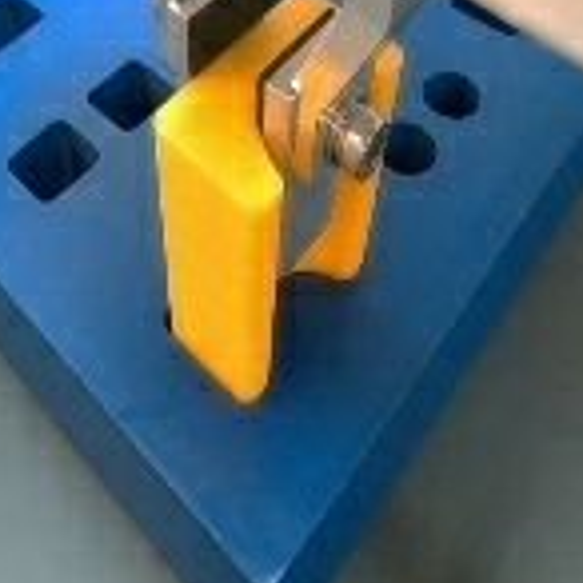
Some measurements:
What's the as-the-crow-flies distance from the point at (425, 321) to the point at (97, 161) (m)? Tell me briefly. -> Estimated: 0.103 meters.
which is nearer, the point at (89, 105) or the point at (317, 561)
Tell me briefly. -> The point at (317, 561).
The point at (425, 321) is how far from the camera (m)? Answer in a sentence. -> The depth is 0.164 meters.
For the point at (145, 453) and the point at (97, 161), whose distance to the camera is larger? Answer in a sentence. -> I'd go with the point at (97, 161).
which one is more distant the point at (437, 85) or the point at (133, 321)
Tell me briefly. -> Probably the point at (437, 85).
